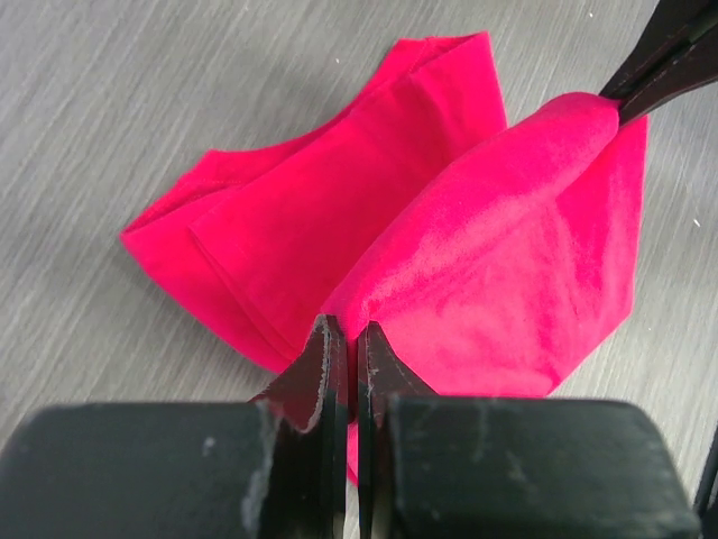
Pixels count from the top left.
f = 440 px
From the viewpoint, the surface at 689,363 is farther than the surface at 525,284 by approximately 13.9 cm.
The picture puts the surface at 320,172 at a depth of 27.9 cm.
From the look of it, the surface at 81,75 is 24.8 cm from the camera.
